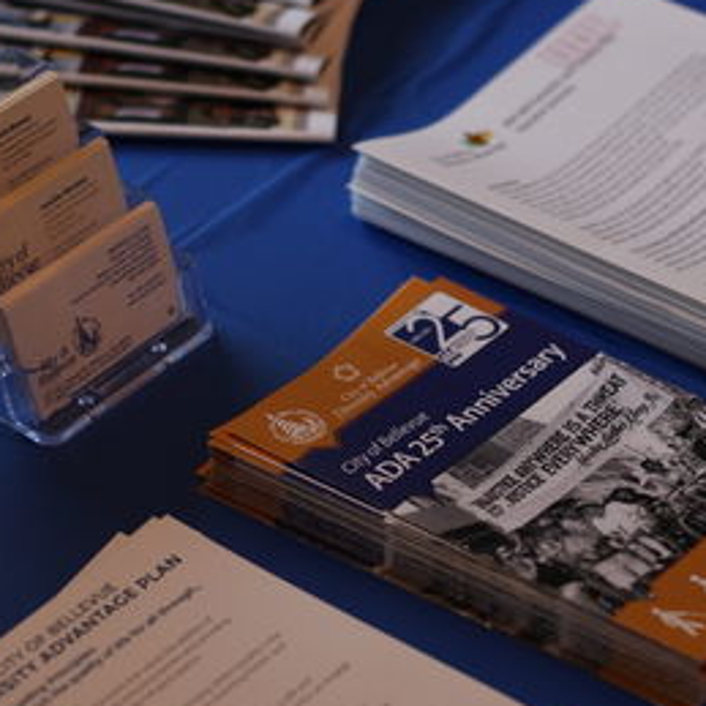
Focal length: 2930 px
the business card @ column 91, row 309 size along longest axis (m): 0.084
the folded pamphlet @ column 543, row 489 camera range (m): 1.145
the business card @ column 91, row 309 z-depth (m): 1.193
